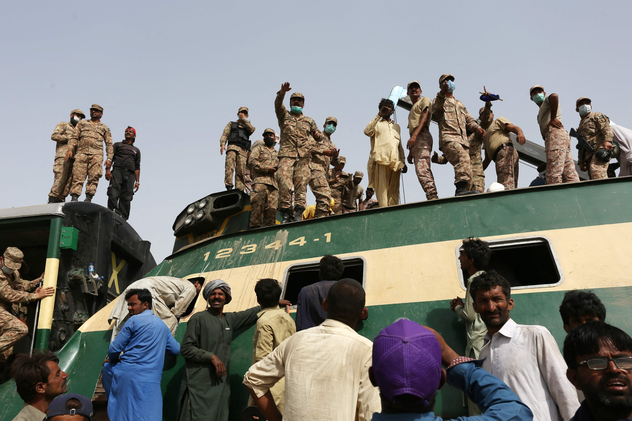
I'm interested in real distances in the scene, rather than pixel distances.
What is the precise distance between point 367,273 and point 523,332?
90.7 inches

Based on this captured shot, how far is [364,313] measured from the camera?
15.8 ft

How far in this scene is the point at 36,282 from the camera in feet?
25.4

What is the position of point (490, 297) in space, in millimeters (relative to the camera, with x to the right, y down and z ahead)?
(1082, 542, 3424)

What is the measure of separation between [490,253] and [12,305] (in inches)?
248

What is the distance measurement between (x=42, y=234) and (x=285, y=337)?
243 inches

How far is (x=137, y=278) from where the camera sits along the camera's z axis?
905 cm

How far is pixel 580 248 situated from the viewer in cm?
484

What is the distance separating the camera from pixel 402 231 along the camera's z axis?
5.65m

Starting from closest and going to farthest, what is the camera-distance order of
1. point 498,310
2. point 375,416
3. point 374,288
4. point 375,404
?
point 375,416 < point 375,404 < point 498,310 < point 374,288

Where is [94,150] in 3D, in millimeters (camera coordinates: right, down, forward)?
(-4081, -1099, 10133)

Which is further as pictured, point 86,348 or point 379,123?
point 379,123

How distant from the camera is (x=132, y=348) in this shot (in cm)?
459

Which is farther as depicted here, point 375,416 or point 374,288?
point 374,288

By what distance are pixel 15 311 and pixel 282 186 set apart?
13.8 feet

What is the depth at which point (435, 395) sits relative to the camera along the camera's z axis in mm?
1950

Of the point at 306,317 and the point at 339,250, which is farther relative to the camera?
the point at 339,250

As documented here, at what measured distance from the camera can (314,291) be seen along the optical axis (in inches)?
173

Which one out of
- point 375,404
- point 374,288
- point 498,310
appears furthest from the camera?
point 374,288

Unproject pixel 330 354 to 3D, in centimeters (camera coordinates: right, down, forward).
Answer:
(8, 75, 284)

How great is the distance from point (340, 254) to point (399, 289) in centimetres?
87

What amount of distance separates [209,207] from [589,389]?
6646mm

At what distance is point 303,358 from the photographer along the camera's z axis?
2877 millimetres
